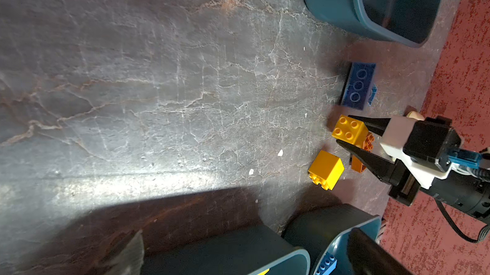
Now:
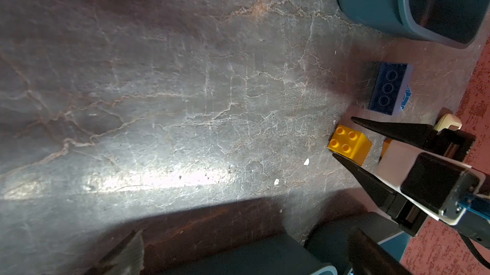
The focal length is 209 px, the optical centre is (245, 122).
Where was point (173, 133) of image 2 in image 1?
[145, 120]
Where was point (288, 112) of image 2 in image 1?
[261, 104]
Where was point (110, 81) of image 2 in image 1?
[78, 64]
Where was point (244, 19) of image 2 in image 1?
[214, 11]
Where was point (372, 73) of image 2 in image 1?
[340, 70]
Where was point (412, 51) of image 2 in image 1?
[377, 51]
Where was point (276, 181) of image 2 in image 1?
[251, 171]
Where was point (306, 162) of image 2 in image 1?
[280, 153]
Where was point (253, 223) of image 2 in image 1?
[229, 213]
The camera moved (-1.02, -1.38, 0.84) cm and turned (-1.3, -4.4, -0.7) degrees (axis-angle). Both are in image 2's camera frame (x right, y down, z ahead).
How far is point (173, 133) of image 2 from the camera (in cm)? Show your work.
In image 1: (145, 120)
Lens distortion: small
Corrected for the turn = (145, 120) rotated by (1.3, 4.4, 0.7) degrees = (164, 114)
Shift in y = 114 − 133 = -19 px
Pixels from centre = 114 − 122 = -8 px
Depth = (focal length × move down − pixels from centre × move ahead) ÷ shift = (209 × (-1.38) − (-8) × 0.84) ÷ (-19) = (-288.42 − (-6.72)) ÷ (-19) = -281.7 ÷ (-19) = 14.8 cm
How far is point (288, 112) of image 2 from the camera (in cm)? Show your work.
In image 1: (261, 104)
Lens distortion: small
Corrected for the turn = (261, 104) rotated by (1.3, 4.4, 0.7) degrees = (278, 99)
Shift in y = 99 − 112 = -13 px
Pixels from centre = 99 − 122 = -23 px
Depth = (focal length × move down − pixels from centre × move ahead) ÷ shift = (209 × (-1.38) − (-23) × 0.84) ÷ (-13) = (-288.42 − (-19.32)) ÷ (-13) = -269.1 ÷ (-13) = 20.7 cm
